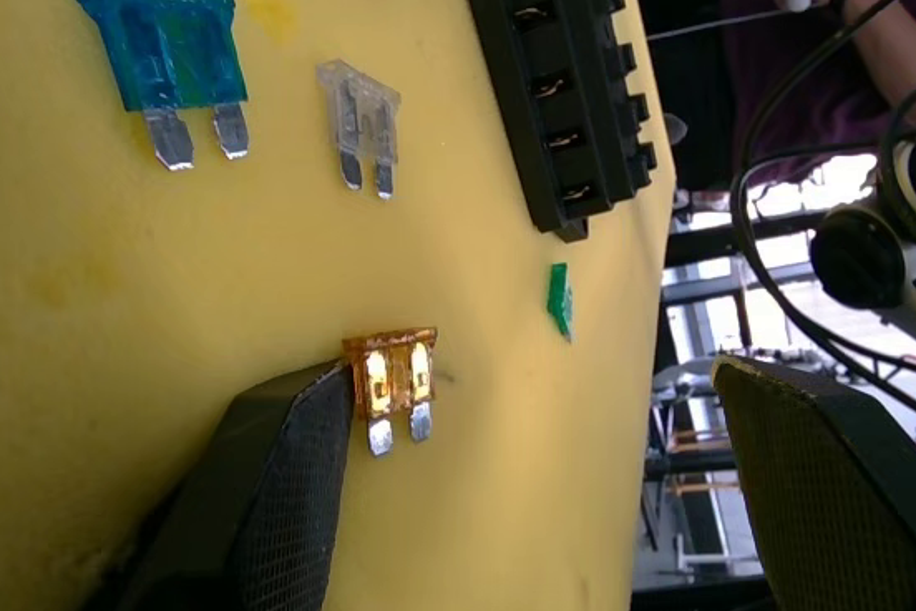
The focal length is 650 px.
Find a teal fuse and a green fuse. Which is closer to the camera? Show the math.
Teal fuse: at (165, 30), depth ~ 7.7 cm
Green fuse: at (560, 299), depth ~ 20.0 cm
Compare the depths: 7.7 < 20.0
Answer: teal fuse
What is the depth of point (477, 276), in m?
0.15
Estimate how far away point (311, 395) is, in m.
0.08
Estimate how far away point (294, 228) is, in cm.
9.7
